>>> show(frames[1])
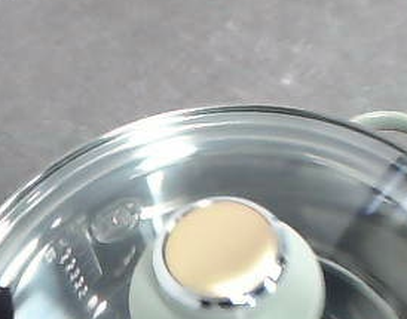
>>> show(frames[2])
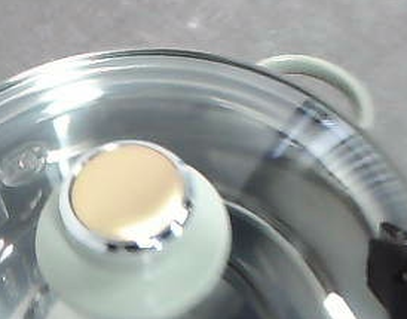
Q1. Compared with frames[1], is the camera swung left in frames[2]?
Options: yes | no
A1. no

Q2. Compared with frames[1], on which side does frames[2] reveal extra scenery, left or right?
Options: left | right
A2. right

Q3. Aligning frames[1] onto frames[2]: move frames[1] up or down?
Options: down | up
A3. up

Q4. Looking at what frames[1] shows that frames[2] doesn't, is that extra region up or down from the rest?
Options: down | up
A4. up

